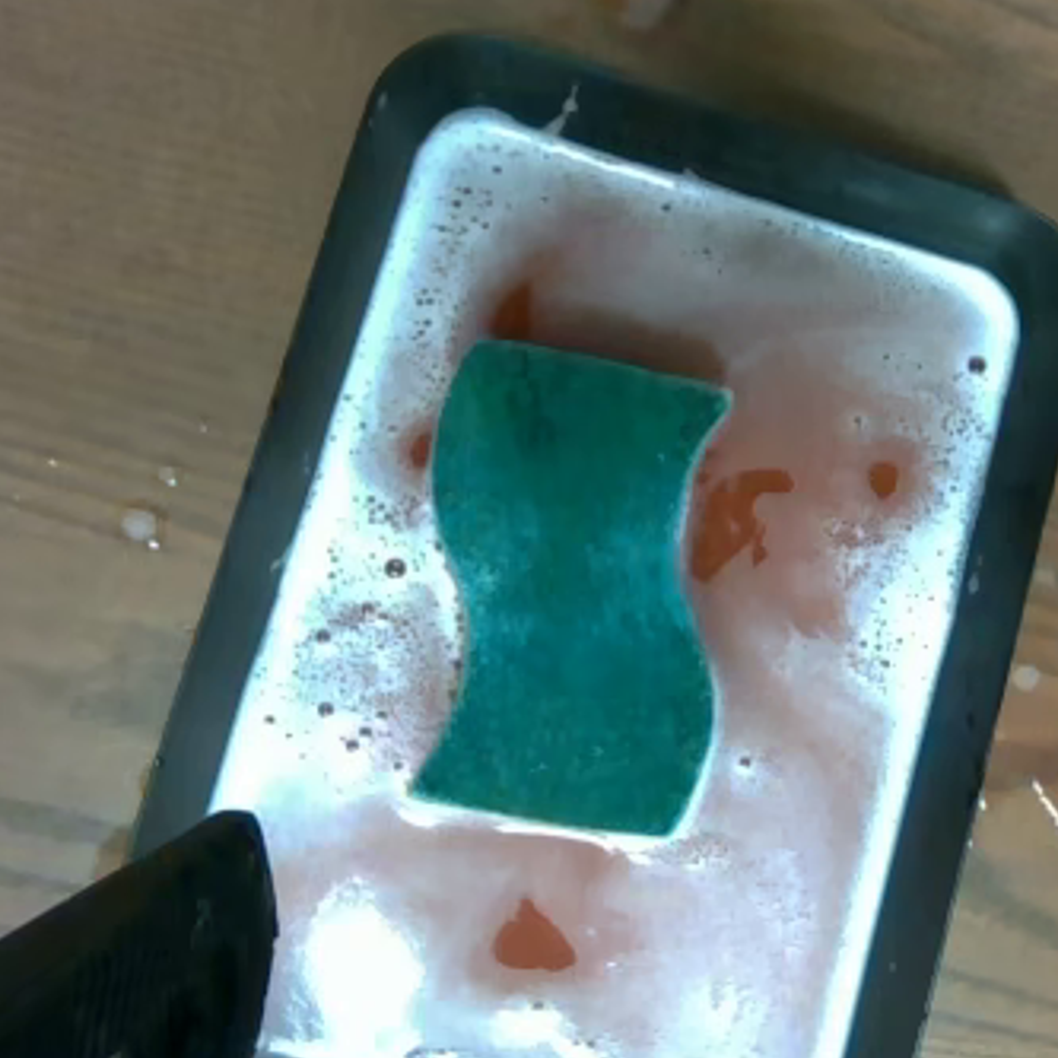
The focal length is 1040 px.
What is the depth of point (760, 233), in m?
0.287
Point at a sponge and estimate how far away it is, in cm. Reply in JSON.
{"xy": [576, 595], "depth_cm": 26.7}
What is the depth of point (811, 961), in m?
0.277
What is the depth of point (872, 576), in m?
0.287
